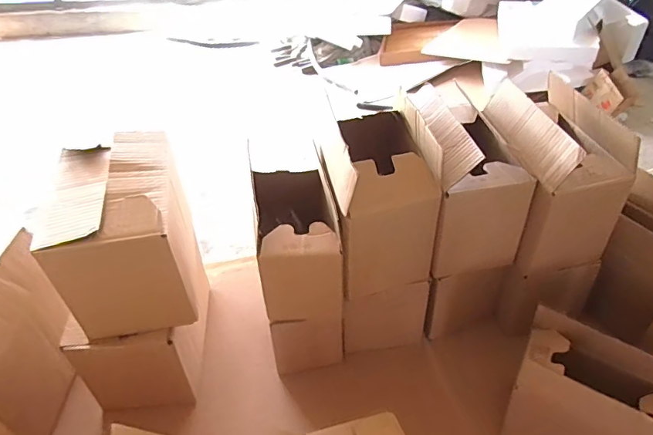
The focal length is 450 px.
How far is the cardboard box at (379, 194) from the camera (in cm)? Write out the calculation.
Edge pixels: (366, 115), (399, 287)
True size ≈ 25.0 cm
Size in the image = √((399 − 366)² + (287 − 115)²) = 175 px
Depth = focal length × true size / size in the image = 450 × 25.0 / 175 = 64.3 cm
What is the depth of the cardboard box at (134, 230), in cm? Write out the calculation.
Edge pixels: (116, 133), (164, 328)
True size ≈ 26.7 cm
Size in the image = √((164 − 116)² + (328 − 133)²) = 201 px
Depth = focal length × true size / size in the image = 450 × 26.7 / 201 = 59.8 cm
